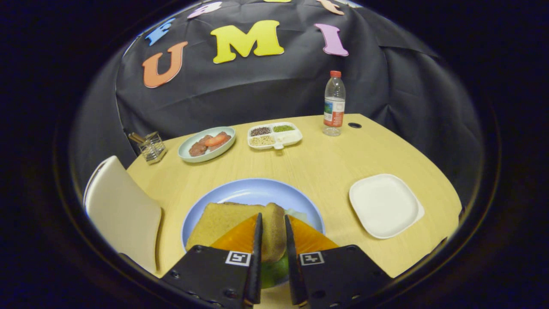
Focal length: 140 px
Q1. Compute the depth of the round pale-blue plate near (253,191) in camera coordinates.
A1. 23.2 centimetres

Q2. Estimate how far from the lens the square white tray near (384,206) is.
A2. 17.0 centimetres

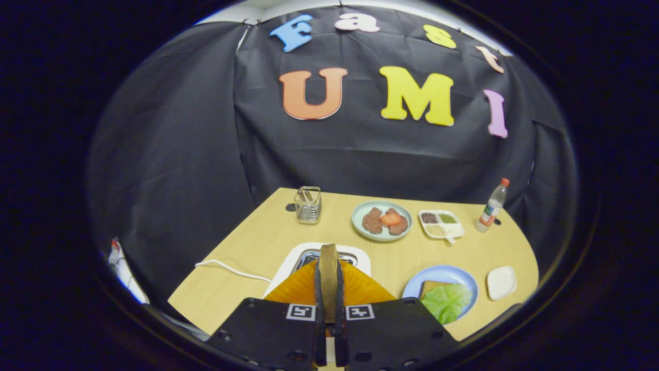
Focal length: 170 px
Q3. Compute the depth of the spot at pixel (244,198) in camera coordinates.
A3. 84.0 centimetres

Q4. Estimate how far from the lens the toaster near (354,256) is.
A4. 21.3 centimetres

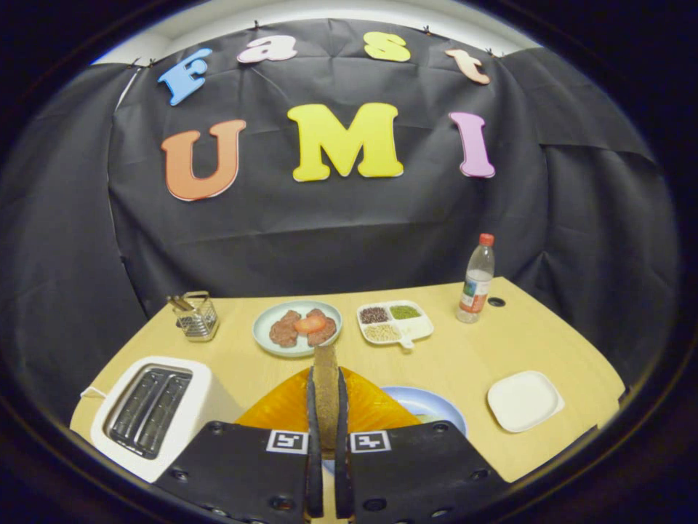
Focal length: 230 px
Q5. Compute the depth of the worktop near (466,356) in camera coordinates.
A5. 38.5 centimetres

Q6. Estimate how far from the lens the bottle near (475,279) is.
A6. 45.6 centimetres

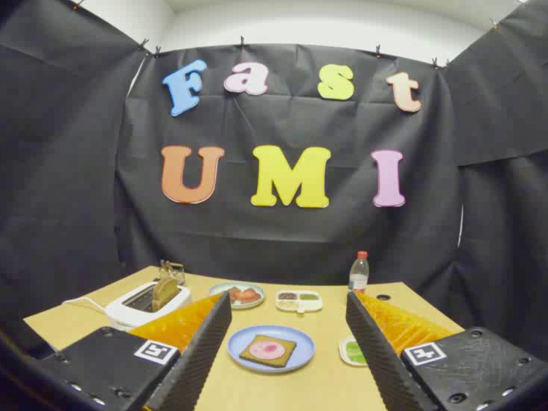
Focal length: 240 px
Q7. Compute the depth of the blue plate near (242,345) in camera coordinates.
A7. 48.2 centimetres

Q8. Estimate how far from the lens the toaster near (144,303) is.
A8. 39.2 centimetres

